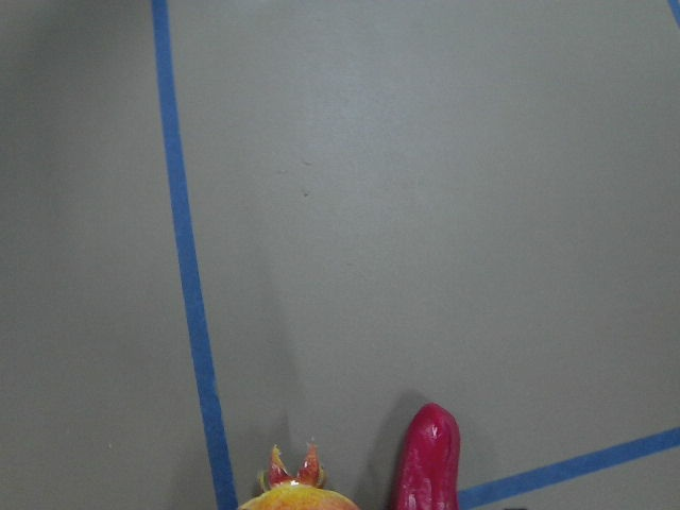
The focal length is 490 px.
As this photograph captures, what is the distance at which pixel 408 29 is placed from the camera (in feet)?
1.138

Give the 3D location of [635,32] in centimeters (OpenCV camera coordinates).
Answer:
(22.5, -17.1, 37.3)

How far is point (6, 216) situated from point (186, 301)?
11.1 cm

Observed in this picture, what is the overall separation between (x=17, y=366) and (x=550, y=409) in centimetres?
28.8

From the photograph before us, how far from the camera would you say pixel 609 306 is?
30.4 cm

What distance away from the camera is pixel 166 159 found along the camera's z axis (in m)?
0.295

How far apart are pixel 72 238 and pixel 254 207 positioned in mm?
101

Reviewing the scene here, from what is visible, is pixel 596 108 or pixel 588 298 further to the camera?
pixel 596 108

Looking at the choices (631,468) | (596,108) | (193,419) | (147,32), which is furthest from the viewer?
(596,108)

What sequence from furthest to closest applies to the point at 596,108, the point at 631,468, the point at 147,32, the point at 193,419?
the point at 596,108, the point at 147,32, the point at 631,468, the point at 193,419

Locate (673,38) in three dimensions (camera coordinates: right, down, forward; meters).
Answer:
(0.256, -0.168, 0.376)

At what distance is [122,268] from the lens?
0.273 meters

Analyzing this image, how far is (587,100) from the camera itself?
34.9 centimetres

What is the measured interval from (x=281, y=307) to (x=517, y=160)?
0.602 feet

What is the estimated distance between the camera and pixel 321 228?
0.294 metres

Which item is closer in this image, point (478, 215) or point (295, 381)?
point (295, 381)

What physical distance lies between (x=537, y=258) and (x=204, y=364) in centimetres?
20.7

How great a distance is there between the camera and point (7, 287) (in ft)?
0.860

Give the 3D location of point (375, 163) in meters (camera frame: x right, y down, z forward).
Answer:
(0.022, -0.060, 0.312)

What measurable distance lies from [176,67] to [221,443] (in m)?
0.229

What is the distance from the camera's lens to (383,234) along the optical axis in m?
0.298

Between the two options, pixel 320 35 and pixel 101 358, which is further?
pixel 320 35

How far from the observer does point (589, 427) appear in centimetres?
27.9
